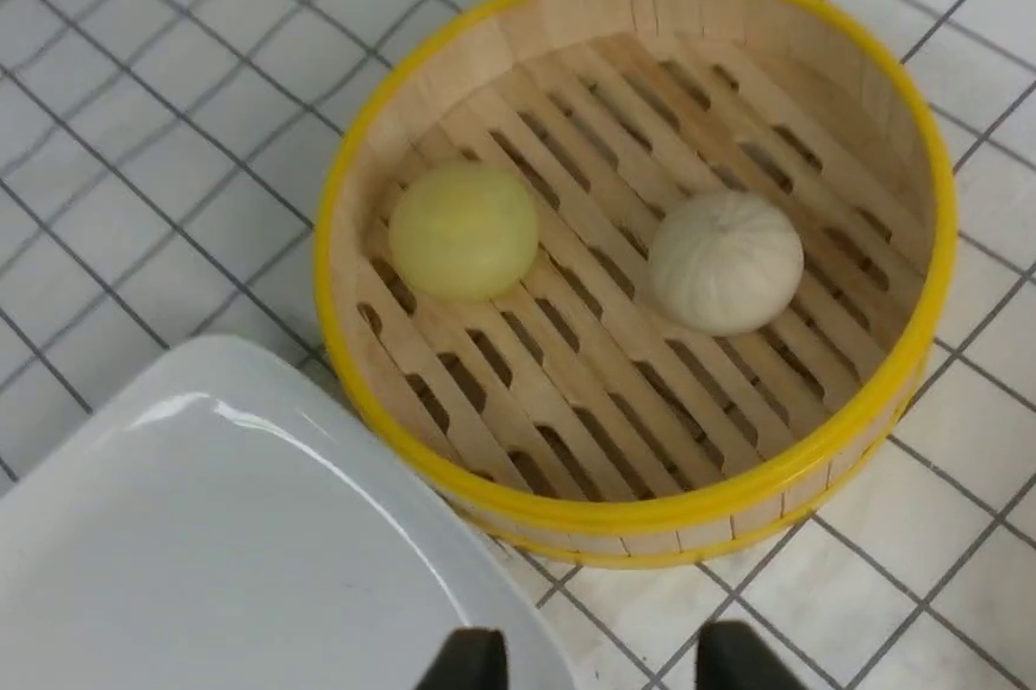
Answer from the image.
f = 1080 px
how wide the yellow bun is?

roughly 5.5 centimeters

